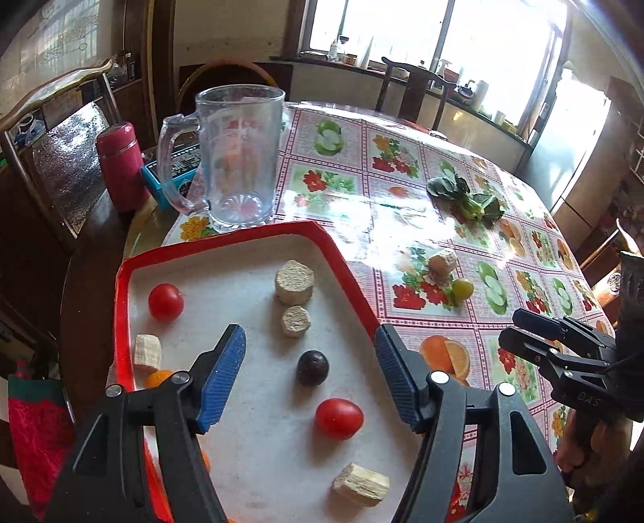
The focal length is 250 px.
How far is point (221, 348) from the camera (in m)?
0.094
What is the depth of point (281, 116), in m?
0.196
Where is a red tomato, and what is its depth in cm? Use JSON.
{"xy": [338, 418], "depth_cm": 14.1}
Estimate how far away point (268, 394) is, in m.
0.168
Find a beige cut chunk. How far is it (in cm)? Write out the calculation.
Location: (294, 280)
Opposite edges: (294, 260), (294, 305)
Size in pixels = 305 - 260 = 45 px
Actual size: about 3.8 cm
Depth = focal length * actual size / size in pixels = 250 * 3.8 / 45 = 21.1 cm
